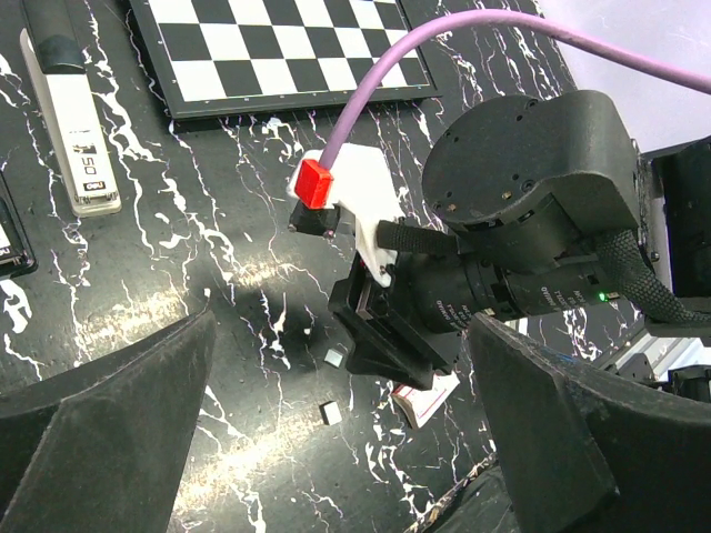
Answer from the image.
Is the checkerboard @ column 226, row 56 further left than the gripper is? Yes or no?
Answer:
yes
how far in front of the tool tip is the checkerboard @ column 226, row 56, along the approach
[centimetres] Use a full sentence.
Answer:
The fingertips would draw even with the checkerboard @ column 226, row 56 after a forward move of 30.5 centimetres.
